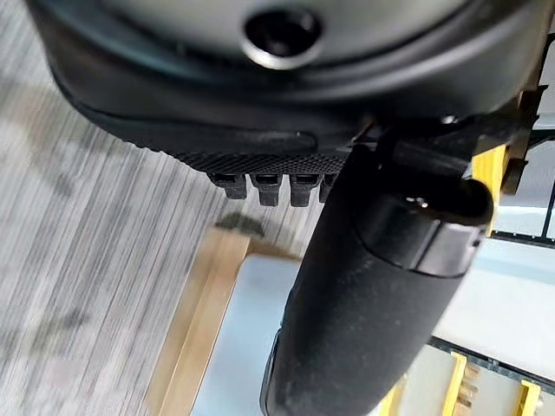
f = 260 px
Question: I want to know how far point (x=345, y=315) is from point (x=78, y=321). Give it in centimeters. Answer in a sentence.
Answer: The 3D distance between point (x=345, y=315) and point (x=78, y=321) comes to 70.6 centimeters.

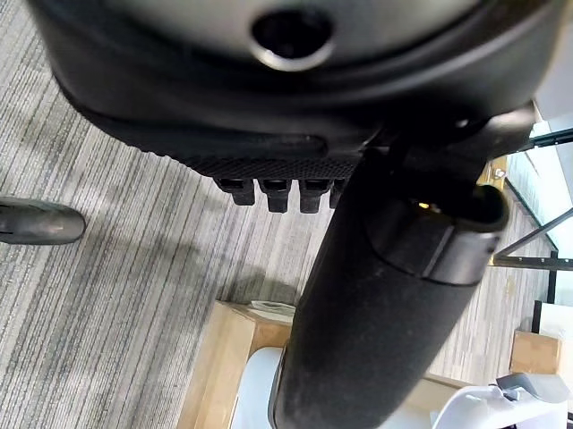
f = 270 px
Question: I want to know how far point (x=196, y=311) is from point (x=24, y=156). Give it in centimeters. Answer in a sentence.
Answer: The 3D distance between point (x=196, y=311) and point (x=24, y=156) comes to 37.9 centimeters.

